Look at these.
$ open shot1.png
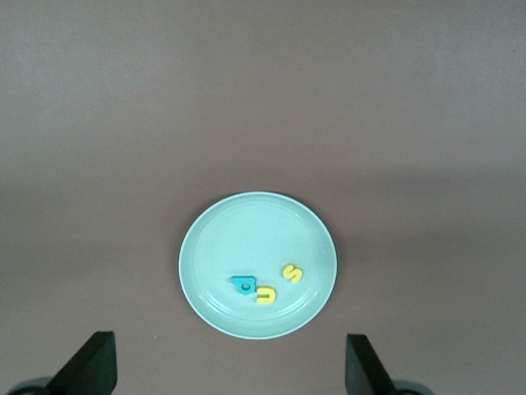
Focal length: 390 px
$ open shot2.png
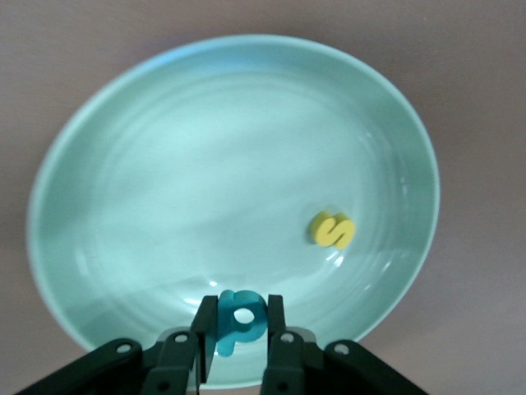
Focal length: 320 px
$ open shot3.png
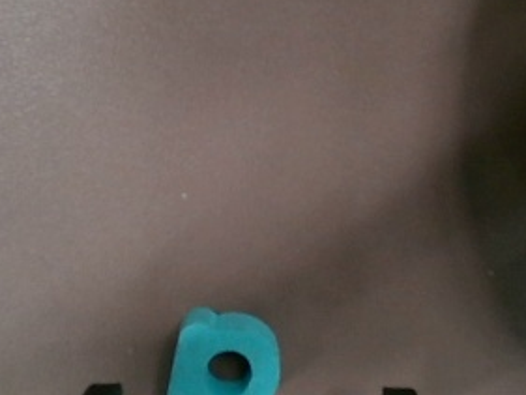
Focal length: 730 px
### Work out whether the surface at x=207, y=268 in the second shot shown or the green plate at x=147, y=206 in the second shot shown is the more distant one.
the surface at x=207, y=268 in the second shot shown

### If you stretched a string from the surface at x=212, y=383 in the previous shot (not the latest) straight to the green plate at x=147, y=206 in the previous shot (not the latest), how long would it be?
about 12 cm

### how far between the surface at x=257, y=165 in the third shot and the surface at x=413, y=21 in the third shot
about 5 cm

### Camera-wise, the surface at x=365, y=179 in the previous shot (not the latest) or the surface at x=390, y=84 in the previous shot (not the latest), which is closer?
the surface at x=390, y=84 in the previous shot (not the latest)

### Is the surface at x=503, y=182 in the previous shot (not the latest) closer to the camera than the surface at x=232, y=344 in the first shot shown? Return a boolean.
true

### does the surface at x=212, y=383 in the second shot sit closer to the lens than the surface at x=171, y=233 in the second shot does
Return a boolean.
false

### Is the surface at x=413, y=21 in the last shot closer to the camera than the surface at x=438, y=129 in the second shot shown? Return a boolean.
true

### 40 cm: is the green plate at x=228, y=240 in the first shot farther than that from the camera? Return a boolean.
true

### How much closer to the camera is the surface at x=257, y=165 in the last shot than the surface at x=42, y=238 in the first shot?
34 cm

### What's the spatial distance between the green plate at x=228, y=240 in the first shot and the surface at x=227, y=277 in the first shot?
about 5 cm

